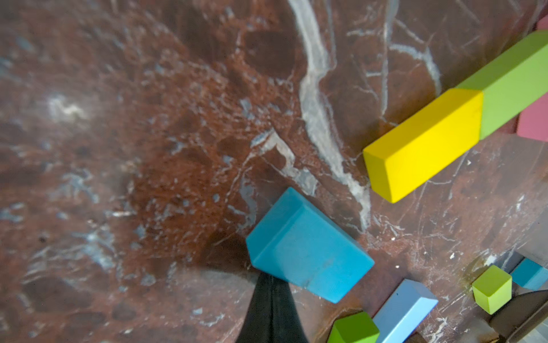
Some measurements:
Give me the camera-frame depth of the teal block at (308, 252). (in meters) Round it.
~0.08 m

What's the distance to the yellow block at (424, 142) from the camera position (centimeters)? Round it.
~8 cm

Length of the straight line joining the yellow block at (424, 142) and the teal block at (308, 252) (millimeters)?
~63 mm

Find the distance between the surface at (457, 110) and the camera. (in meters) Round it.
~0.08 m

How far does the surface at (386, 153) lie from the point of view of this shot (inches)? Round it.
~3 in

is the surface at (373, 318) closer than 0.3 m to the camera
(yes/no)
yes

